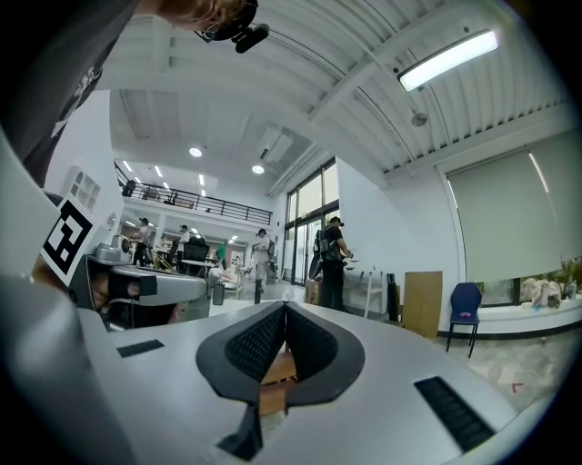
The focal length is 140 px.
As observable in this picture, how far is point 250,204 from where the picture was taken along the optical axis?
6.419m

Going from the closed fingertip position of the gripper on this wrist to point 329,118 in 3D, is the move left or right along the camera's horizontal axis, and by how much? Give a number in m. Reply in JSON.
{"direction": "right", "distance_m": 0.555}

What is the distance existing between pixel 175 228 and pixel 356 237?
251.05 inches

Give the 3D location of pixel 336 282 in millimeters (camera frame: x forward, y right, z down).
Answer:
(2134, 780, 792)

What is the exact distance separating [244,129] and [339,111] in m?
3.752

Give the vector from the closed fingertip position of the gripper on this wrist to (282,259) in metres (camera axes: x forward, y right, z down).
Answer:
(5.936, -0.264, 1.036)

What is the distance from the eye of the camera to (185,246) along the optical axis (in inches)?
92.13

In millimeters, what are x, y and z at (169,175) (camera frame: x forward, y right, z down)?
(4457, -4967, -2476)

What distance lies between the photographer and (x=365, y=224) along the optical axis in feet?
8.917

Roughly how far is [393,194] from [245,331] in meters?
3.107

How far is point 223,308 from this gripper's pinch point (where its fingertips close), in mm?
839

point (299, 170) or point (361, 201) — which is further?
point (299, 170)

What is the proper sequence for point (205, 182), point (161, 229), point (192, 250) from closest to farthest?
point (192, 250), point (161, 229), point (205, 182)

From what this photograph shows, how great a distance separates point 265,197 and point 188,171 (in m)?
3.711

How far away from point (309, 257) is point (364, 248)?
7.474 ft

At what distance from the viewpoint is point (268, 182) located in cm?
659.4

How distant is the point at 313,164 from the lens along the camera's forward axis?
463.2 centimetres

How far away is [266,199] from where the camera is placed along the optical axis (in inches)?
268.66

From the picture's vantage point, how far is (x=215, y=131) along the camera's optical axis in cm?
378.3

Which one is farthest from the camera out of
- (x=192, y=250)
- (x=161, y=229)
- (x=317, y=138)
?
(x=161, y=229)

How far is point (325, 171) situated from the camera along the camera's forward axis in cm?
459.5

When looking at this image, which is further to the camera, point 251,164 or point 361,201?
point 251,164

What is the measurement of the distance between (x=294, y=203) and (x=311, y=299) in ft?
14.226

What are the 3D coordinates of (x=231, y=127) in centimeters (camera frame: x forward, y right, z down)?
(371.6, -189.2, -356.7)

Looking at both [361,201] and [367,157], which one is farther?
[361,201]

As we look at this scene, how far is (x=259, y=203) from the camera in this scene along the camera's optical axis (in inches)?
261.18

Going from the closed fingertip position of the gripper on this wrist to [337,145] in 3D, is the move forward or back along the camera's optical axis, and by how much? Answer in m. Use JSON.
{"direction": "forward", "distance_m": 1.560}
